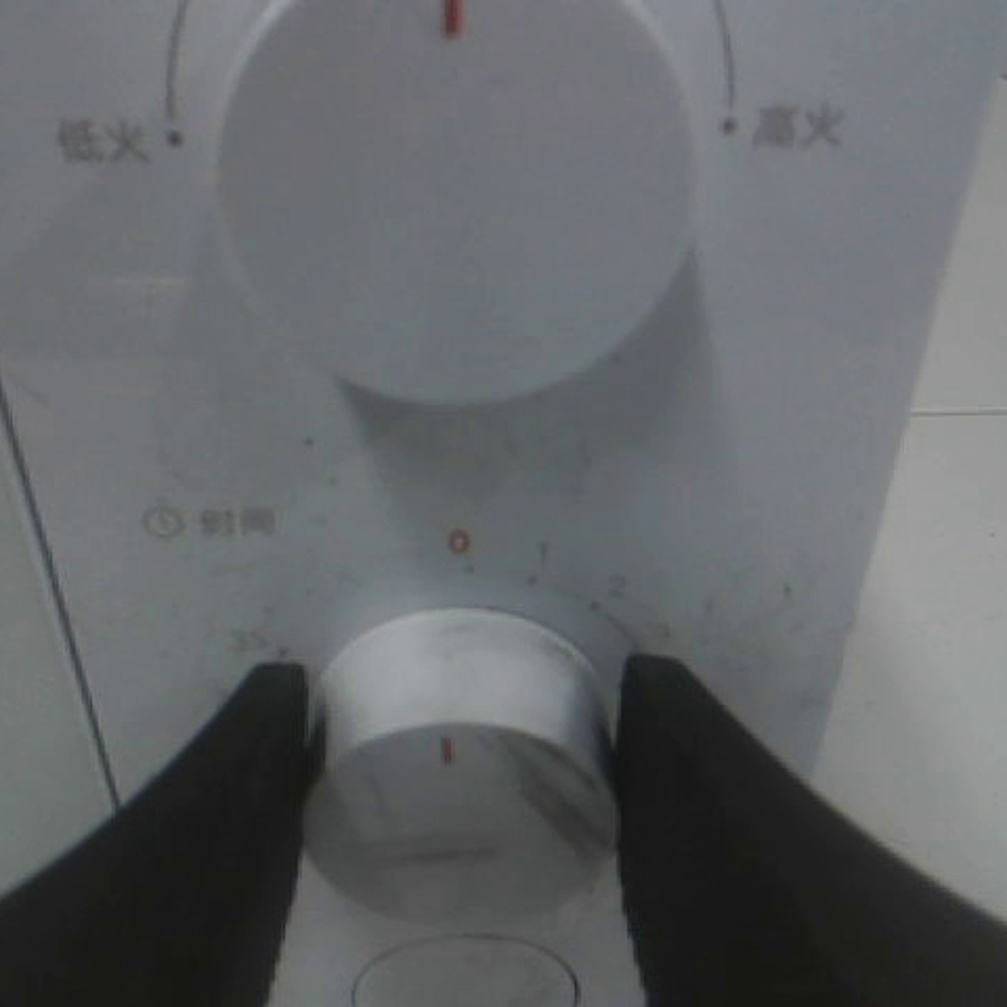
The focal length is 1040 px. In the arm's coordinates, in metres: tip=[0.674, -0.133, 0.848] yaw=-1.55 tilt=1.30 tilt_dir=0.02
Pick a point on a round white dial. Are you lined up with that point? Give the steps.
Round white dial: at (452, 198)
Spot straight below the gripper: (458, 736)
Gap right in the picture ≈ -0.002 m
Gap up in the picture ≈ -0.003 m
Picture right, in the arm's axes = (cos(yaw), sin(yaw)) = (cos(-1.55), sin(-1.55)) = (0.021, -1.000)
Picture up, in the arm's axes = (-sin(yaw), cos(yaw)) = (1.000, 0.021)
Move = gap right × picture right + gap up × picture up = -0.002 × (0.021, -1.000) + (-0.003) × (1.000, 0.021) = (-0.003, 0.002) m
Goal = tip + move = (0.674, -0.133) + (-0.003, 0.002) = (0.671, -0.131) m
Length of the move = √((-0.003)² + 0.002²) = 0.004 m
Lined up (within 0.02 m)? 0.004 < 0.02, so yes
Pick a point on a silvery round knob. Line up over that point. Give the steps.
Silvery round knob: at (452, 768)
Spot straight below the gripper: (458, 736)
Gap right in the picture ≈ -0.001 m
Gap up in the picture ≈ -0.007 m
Picture right, in the arm's axes = (cos(yaw), sin(yaw)) = (cos(-1.55), sin(-1.55)) = (0.021, -1.000)
Picture up, in the arm's axes = (-sin(yaw), cos(yaw)) = (1.000, 0.021)
Move = gap right × picture right + gap up × picture up = -0.001 × (0.021, -1.000) + (-0.007) × (1.000, 0.021) = (-0.007, 0.001) m
Goal = tip + move = (0.674, -0.133) + (-0.007, 0.001) = (0.667, -0.132) m
Length of the move = √((-0.007)² + 0.001²) = 0.007 m
Lined up already (within 0.02 m)? 0.007 < 0.02, so yes
